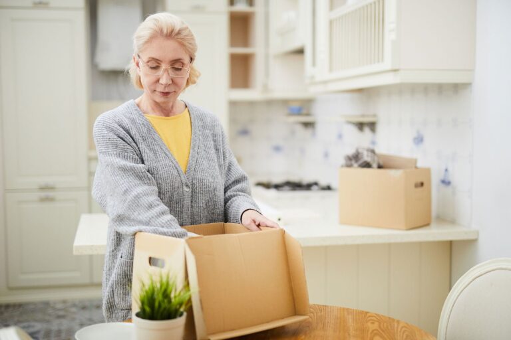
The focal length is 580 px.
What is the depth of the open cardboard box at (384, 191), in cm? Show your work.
Edges: (338, 191), (431, 191)
Real size ≈ 36.0 cm
Apparent size = 431 − 338 = 93 px
Depth = focal length × real size ÷ apparent size = 580 × 36.0 ÷ 93 = 224.5 cm
